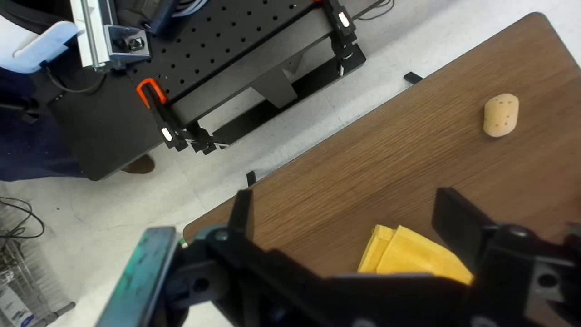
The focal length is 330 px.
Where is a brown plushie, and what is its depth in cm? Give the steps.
Pixel: (500, 115)
Edge pixels: (500, 136), (502, 93)
Size in pixels = √((502 − 500)² + (136 − 93)²) = 43 px
Real size ≈ 5.8 cm
Distance = focal length × real size / size in pixels = 330 × 5.8 / 43 = 44.5 cm
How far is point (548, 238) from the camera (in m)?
0.476
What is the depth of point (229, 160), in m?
1.268
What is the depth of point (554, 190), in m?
0.472
